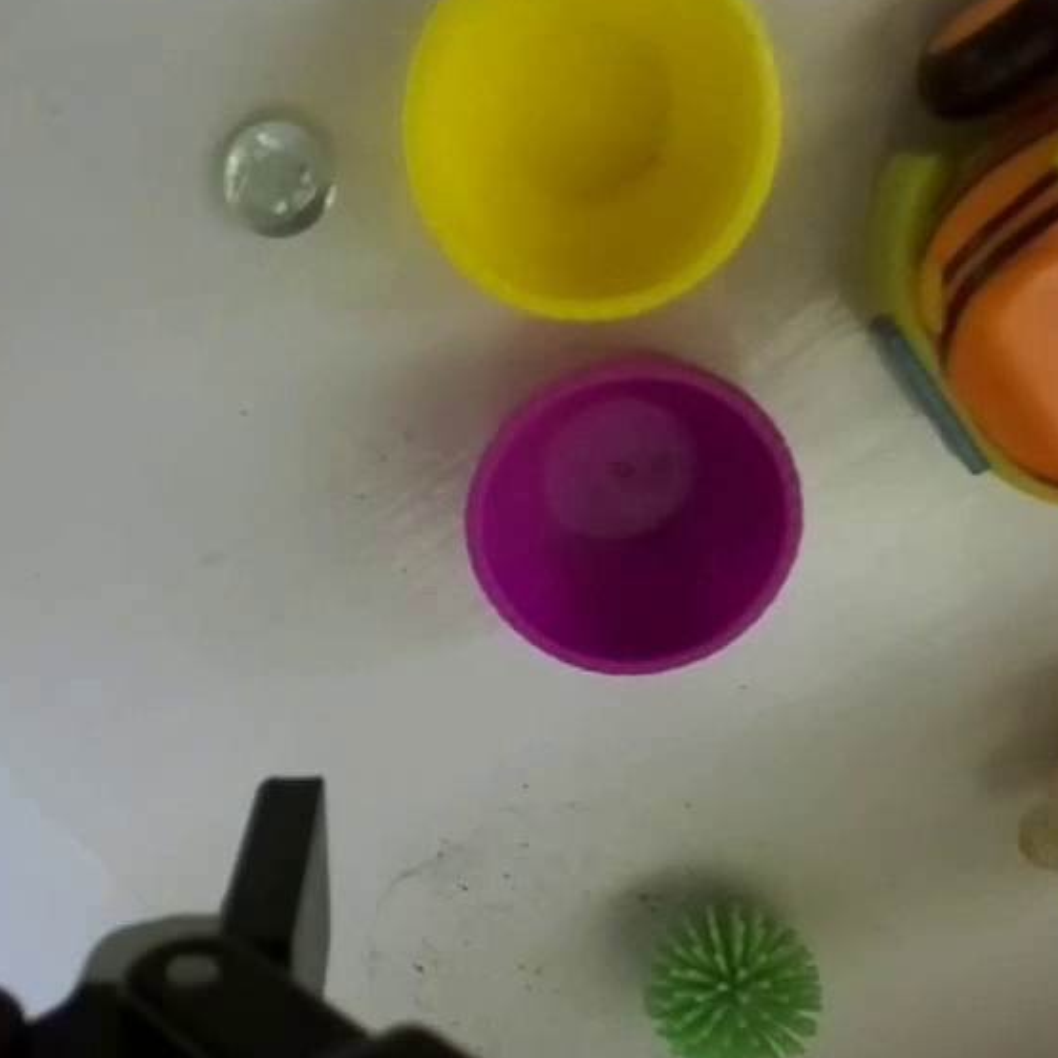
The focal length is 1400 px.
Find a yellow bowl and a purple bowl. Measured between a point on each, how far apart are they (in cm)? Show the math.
Yellow bowl: at (592, 128), depth ~ 25.3 cm
Purple bowl: at (634, 518), depth ~ 29.1 cm
Offset across the image ~ 6.8 cm
Depth offset = 29.1 - 25.3 = 3.8 cm
Distance = sqrt(offset across the image**2 + depth offset**2) = sqrt(6.8**2 + 3.8**2) = 7.8 cm
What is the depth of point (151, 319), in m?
0.28
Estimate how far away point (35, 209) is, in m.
0.27
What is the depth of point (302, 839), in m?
0.14
